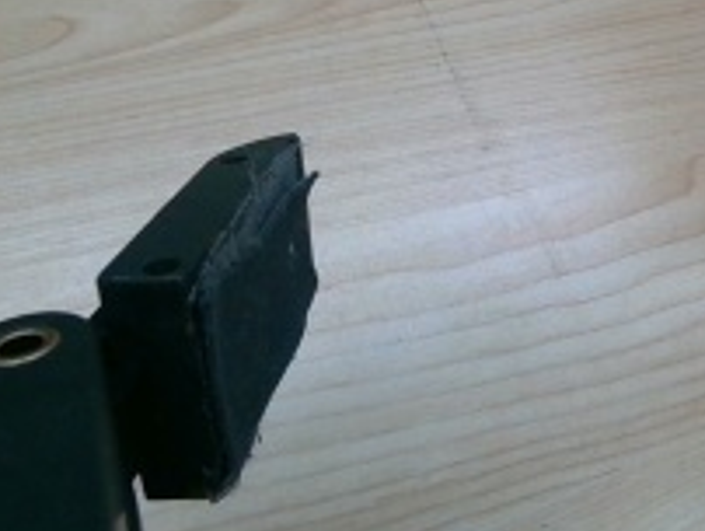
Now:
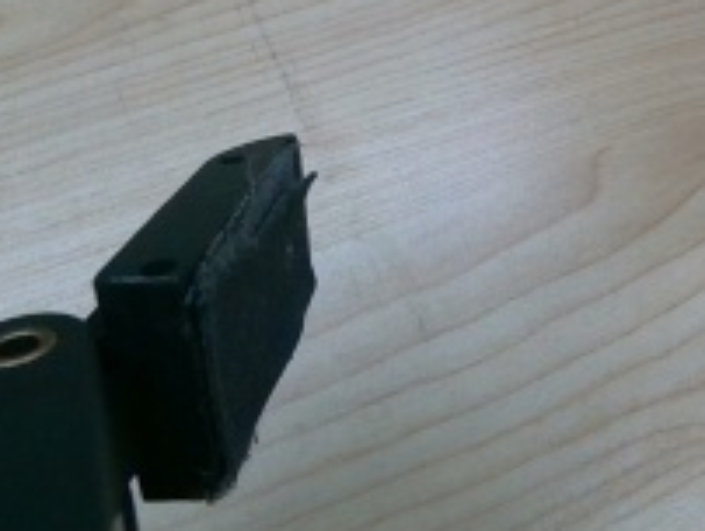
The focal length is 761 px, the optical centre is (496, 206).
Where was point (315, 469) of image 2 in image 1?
[473, 356]
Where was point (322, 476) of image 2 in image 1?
[478, 362]
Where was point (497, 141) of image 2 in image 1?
[615, 139]
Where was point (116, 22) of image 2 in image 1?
[326, 15]
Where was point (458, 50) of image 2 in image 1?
[586, 68]
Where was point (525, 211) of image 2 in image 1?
[636, 193]
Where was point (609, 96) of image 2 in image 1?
[703, 116]
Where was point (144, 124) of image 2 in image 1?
[347, 91]
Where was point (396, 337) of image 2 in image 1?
[535, 271]
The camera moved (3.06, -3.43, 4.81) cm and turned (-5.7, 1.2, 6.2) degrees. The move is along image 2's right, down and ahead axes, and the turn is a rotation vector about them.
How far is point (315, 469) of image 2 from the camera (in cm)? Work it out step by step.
Same point in image 1: (473, 356)
Lens distortion: small
Corrected for the turn = (473, 356) rotated by (5.7, -1.2, -6.2) degrees = (470, 281)
Shift in y = 281 - 469 = -188 px
Pixels from centre = 281 - 206 = 75 px
Depth = (focal length * move down - pixels from centre * move ahead) / shift = (761 * (-3.43) - 75 * 4.81) / (-188) = (-2610.23 - 360.75) / (-188) = -2970.98 / (-188) = 15.8 cm
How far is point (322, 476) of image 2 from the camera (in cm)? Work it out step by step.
Same point in image 1: (478, 362)
Lens distortion: small
Corrected for the turn = (478, 362) rotated by (5.7, -1.2, -6.2) degrees = (475, 286)
Shift in y = 286 - 476 = -190 px
Pixels from centre = 286 - 206 = 80 px
Depth = (focal length * move down - pixels from centre * move ahead) / shift = (761 * (-3.43) - 80 * 4.81) / (-190) = (-2610.23 - 384.8) / (-190) = -2995.03 / (-190) = 15.8 cm
